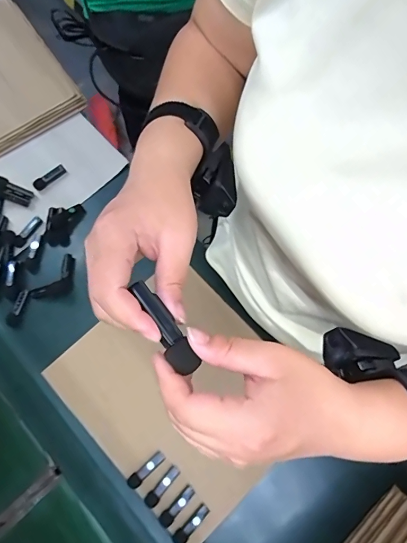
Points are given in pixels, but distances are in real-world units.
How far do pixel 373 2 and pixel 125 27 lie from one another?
58.6cm

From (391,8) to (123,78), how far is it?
2.132ft

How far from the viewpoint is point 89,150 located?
0.729 meters

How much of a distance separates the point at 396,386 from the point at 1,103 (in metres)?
0.832

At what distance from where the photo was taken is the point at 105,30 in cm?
66.0

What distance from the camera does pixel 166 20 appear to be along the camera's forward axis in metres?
0.667

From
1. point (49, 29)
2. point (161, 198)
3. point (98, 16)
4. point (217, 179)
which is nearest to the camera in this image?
point (161, 198)

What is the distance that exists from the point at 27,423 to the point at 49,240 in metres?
0.306

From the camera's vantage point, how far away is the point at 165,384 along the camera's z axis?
0.231m

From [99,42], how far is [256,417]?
2.330ft

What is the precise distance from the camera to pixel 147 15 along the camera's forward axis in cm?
65.6

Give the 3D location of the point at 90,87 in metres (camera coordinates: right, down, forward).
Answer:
(-0.474, -0.769, 1.643)

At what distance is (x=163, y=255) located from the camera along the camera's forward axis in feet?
0.825

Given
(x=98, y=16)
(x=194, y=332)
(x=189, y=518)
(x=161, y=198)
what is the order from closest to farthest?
(x=194, y=332) → (x=161, y=198) → (x=189, y=518) → (x=98, y=16)

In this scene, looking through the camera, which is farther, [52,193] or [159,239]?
[52,193]

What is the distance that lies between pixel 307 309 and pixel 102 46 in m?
0.611

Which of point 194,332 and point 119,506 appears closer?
point 194,332

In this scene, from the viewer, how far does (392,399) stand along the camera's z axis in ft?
0.864

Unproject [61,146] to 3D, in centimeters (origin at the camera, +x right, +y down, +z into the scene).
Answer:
(-26.8, -23.6, 73.9)

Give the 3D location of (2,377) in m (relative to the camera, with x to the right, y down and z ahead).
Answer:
(-0.324, 0.170, 0.631)

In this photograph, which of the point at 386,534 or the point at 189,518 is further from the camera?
the point at 189,518

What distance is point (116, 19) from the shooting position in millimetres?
662

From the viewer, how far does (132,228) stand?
240 mm
